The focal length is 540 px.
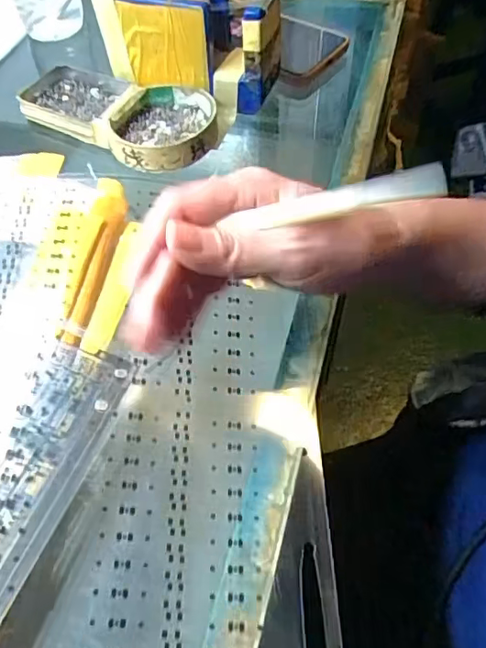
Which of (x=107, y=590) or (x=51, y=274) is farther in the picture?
(x=51, y=274)

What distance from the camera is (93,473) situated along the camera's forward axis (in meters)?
0.242

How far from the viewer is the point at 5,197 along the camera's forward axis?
33.1 centimetres

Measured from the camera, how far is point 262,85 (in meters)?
0.412

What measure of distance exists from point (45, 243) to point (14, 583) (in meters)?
0.182

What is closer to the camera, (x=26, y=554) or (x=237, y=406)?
(x=26, y=554)

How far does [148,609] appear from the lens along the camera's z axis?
0.226 metres

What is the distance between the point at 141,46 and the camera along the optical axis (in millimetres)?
410

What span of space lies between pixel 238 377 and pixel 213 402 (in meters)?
0.021

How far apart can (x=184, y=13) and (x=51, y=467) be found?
0.325 metres

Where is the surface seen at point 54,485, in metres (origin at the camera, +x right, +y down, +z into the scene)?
(-0.084, 0.072, 0.235)

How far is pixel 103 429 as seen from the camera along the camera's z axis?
0.831 ft

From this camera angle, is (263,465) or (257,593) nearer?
(257,593)

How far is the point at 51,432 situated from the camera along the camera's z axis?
248mm

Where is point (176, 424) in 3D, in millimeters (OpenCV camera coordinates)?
(-33, 50, 265)

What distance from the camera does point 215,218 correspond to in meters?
0.235

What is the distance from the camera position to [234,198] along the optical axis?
9.29 inches

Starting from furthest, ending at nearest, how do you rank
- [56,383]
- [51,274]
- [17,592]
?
[51,274]
[56,383]
[17,592]

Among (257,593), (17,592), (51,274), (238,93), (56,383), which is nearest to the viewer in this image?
(17,592)

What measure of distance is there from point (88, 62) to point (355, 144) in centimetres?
31.7

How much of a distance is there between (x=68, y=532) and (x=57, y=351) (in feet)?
0.291

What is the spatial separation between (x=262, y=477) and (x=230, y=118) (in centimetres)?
29.6

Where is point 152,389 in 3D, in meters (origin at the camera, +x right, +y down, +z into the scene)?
(-0.046, 0.033, 0.270)
